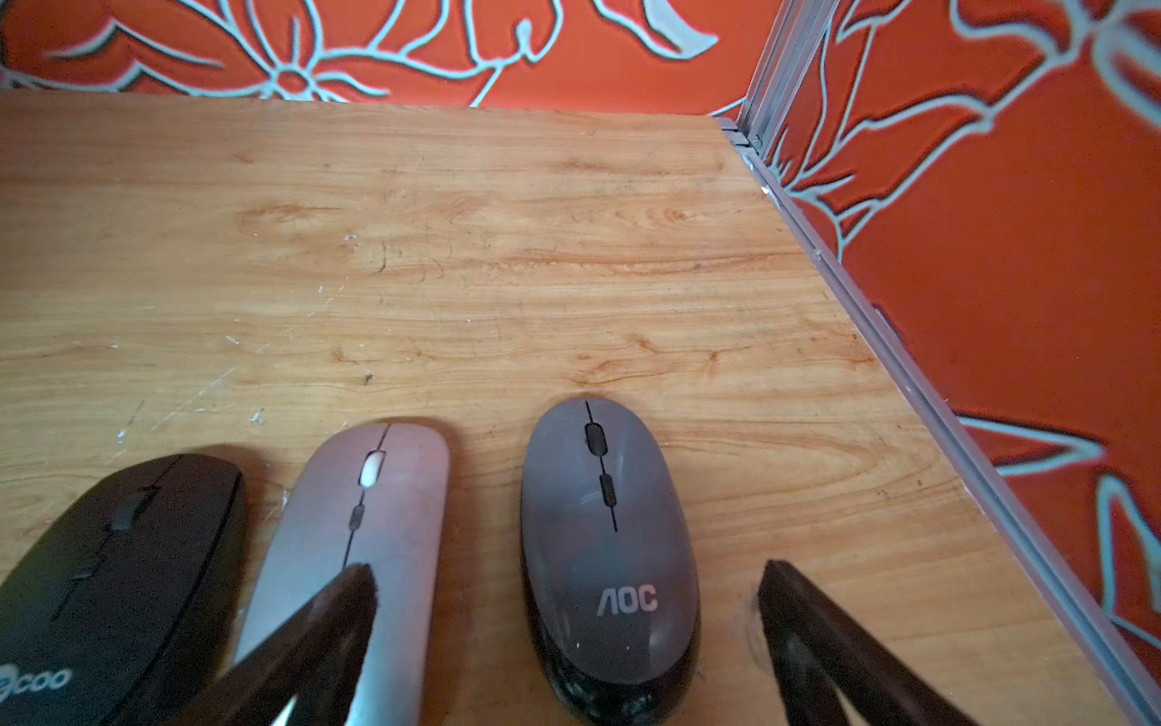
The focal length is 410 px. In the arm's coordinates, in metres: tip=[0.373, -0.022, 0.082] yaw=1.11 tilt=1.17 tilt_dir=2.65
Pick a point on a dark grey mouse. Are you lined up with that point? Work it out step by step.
Dark grey mouse: pixel (609, 541)
Going straight down, the gripper lands at: (561, 620)
Gap right in the picture ≈ 0.016 m
Gap up in the picture ≈ 0.022 m
Picture right, in the arm's axes = (cos(yaw), sin(yaw)) = (cos(1.11), sin(1.11)) = (0.445, 0.896)
Picture up, in the arm's axes = (-sin(yaw), cos(yaw)) = (-0.896, 0.445)
Move = gap right × picture right + gap up × picture up = 0.016 × (0.445, 0.896) + 0.022 × (-0.896, 0.445) = (-0.013, 0.024) m
Goal = tip + move = (0.373, -0.022) + (-0.013, 0.024) = (0.360, 0.002) m
Length of the move = √((-0.013)² + 0.024²) = 0.027 m
Lined up (within 0.02 m)? 0.027 ≥ 0.02, so no
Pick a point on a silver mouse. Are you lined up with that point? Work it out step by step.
Silver mouse: pixel (370, 502)
Going straight down, the gripper lands at: (561, 620)
Gap right in the picture ≈ -0.069 m
Gap up in the picture ≈ 0.034 m
Picture right, in the arm's axes = (cos(yaw), sin(yaw)) = (cos(1.11), sin(1.11)) = (0.445, 0.896)
Picture up, in the arm's axes = (-sin(yaw), cos(yaw)) = (-0.896, 0.445)
Move = gap right × picture right + gap up × picture up = -0.069 × (0.445, 0.896) + 0.034 × (-0.896, 0.445) = (-0.061, -0.047) m
Goal = tip + move = (0.373, -0.022) + (-0.061, -0.047) = (0.312, -0.069) m
Length of the move = √((-0.061)² + (-0.047)²) = 0.077 m
Lined up (within 0.02 m)? 0.077 ≥ 0.02, so no
